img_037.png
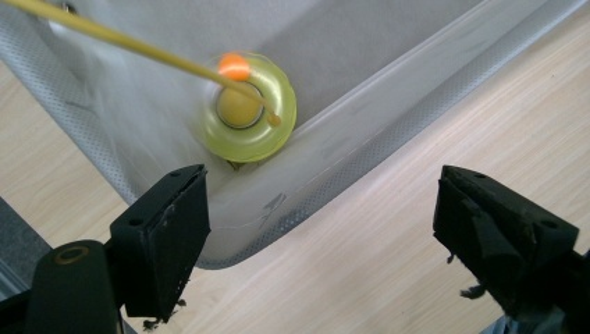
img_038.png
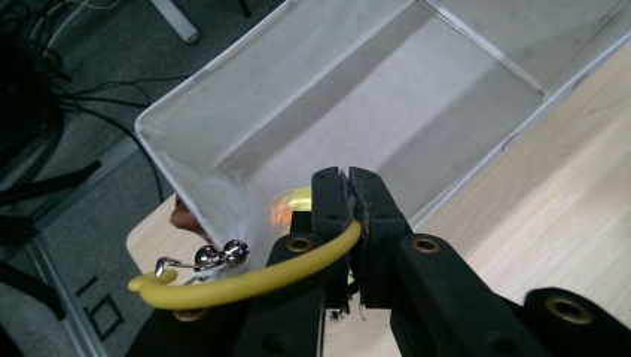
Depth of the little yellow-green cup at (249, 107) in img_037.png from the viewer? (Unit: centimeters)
26.7cm.

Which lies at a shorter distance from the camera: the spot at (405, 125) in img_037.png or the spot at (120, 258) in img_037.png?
The spot at (120, 258) in img_037.png.

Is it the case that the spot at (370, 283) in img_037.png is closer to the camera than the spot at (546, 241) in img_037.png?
No.

